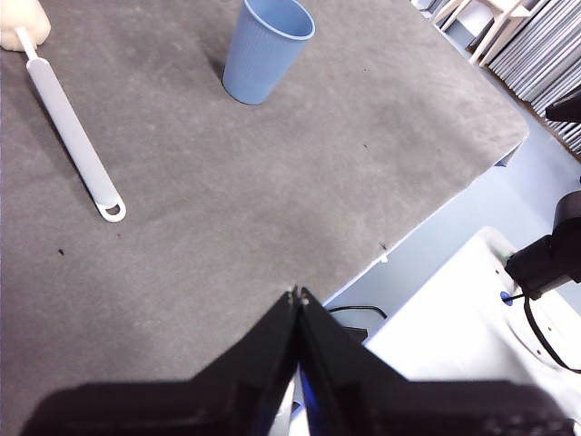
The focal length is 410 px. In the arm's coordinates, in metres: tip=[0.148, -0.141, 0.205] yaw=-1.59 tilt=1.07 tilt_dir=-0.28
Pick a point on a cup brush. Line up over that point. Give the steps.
Cup brush: at (70, 129)
Where the gripper would land: (171, 425)
Offset right in the image ≈ -0.126 m
Offset up in the image ≈ 0.211 m
Image right, in the arm's axes = (cos(yaw), sin(yaw)) = (cos(-1.59), sin(-1.59)) = (-0.019, -1.000)
Image up, in the arm's axes = (-sin(yaw), cos(yaw)) = (1.000, -0.019)
Move = offset right × image right + offset up × image up = -0.126 × (-0.019, -1.000) + 0.211 × (1.000, -0.019) = (0.213, 0.122) m
Goal = tip + move = (0.148, -0.141) + (0.213, 0.122) = (0.361, -0.019) m
Distance to move = √(0.213² + 0.122²) = 0.245 m
Lined up before moving (within 0.02 m)? 0.245 ≥ 0.02, so no
